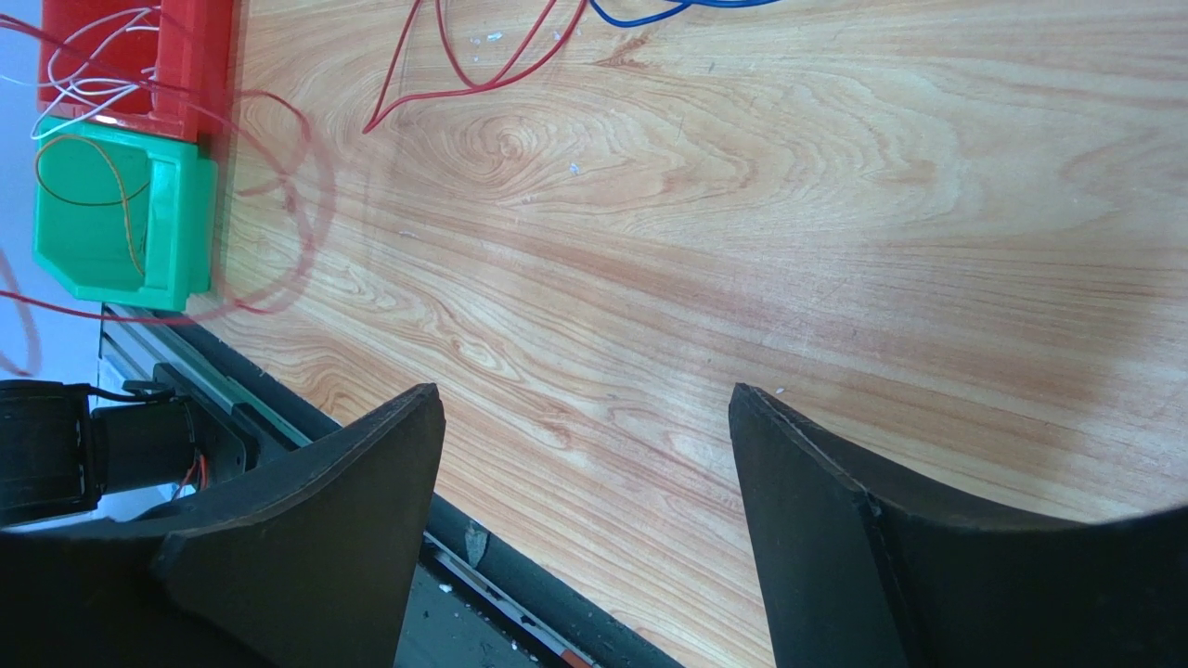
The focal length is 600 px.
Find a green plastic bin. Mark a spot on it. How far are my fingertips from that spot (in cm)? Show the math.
Where the fingertips would meet: at (584, 401), depth ~ 14.9 cm
Green plastic bin: at (80, 230), depth ~ 50.8 cm
Ahead = object depth - fingertip depth = 50.8 - 14.9 = 35.9 cm
Right of the fingertips ~ -43.4 cm
Down from the fingertips ~ -10.4 cm
Total distance = sqrt(ahead**2 + right**2 + down**2) = sqrt(35.9**2 + (-43.4)**2 + (-10.4)**2) = 57.3 cm
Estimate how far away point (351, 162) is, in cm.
33.5
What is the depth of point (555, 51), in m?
0.236
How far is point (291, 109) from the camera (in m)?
0.379
